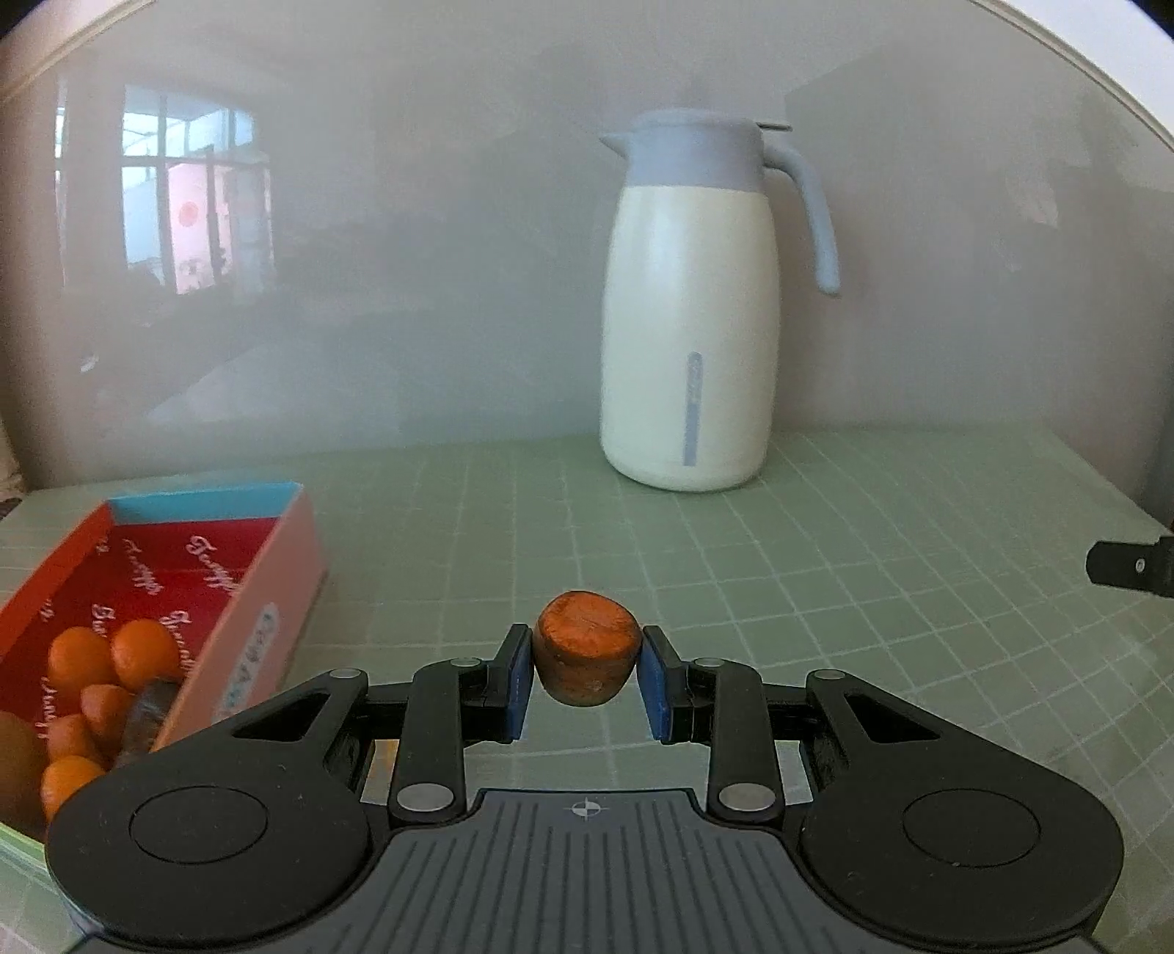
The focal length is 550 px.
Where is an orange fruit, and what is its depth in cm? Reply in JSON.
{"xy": [585, 654], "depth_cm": 13.1}
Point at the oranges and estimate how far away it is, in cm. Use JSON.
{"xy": [144, 649], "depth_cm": 19.0}
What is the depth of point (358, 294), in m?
0.422
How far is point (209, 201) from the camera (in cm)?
35.7
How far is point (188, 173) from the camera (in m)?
0.338
